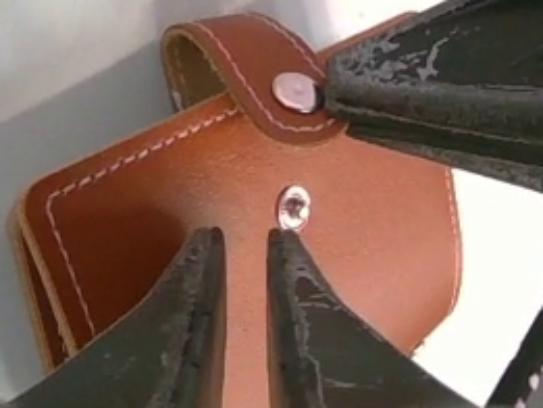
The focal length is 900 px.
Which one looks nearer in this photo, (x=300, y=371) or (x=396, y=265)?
(x=300, y=371)

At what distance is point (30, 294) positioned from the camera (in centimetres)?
14.4

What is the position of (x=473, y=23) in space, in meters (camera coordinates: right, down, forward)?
(0.034, -0.030, 0.150)

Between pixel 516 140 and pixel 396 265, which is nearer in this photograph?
pixel 516 140

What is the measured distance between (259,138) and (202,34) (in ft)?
0.069

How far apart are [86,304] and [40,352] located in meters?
0.021

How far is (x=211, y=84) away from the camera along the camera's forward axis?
163mm

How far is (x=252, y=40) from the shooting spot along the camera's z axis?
0.162m

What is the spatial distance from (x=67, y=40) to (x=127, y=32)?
14 mm

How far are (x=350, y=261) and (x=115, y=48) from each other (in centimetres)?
6.3

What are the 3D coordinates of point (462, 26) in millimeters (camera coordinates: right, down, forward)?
(32, -30, 151)

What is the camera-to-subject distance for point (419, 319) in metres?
0.202

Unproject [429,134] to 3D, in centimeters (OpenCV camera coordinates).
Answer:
(2.6, -1.1, 14.5)

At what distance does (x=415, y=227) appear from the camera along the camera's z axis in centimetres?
19.6

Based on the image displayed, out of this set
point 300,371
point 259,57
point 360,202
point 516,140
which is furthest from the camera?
point 360,202

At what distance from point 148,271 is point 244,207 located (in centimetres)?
2.3

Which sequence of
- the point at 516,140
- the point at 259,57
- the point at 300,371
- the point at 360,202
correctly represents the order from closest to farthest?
1. the point at 300,371
2. the point at 516,140
3. the point at 259,57
4. the point at 360,202

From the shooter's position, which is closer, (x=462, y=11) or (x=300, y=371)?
(x=300, y=371)

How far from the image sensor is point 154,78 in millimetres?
166

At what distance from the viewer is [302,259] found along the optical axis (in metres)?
0.128

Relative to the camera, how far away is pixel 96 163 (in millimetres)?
138

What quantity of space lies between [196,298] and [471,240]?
171 mm

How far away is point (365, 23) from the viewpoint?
0.219m
